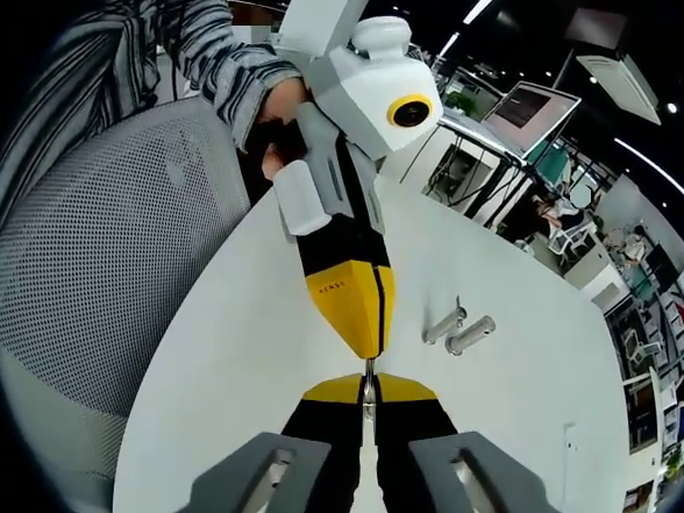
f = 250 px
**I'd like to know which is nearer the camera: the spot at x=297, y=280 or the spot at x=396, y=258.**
The spot at x=297, y=280.

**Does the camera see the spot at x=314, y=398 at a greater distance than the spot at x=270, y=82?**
No.

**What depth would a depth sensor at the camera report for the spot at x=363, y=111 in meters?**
0.118 meters.

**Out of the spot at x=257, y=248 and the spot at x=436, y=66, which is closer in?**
The spot at x=257, y=248.

